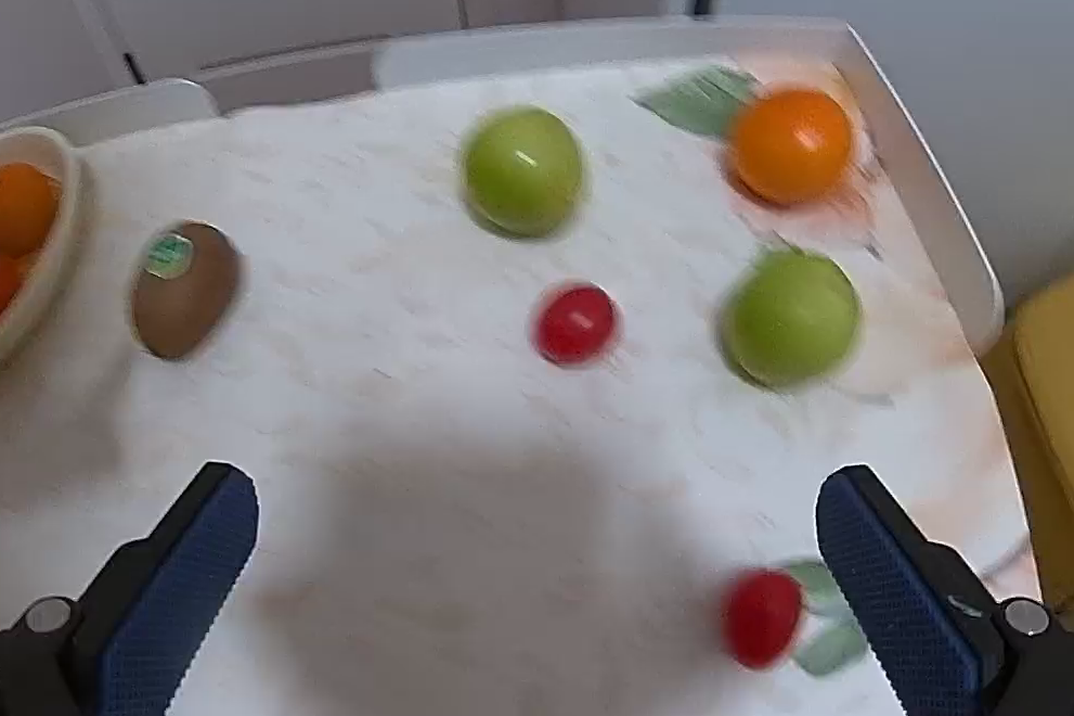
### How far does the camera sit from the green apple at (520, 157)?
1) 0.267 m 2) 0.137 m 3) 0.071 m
1)

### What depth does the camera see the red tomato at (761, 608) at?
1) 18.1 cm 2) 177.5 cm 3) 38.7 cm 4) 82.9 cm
1)

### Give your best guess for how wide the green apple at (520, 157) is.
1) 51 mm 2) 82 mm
1)

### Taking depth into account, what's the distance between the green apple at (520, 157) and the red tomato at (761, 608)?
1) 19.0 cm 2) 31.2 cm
1)

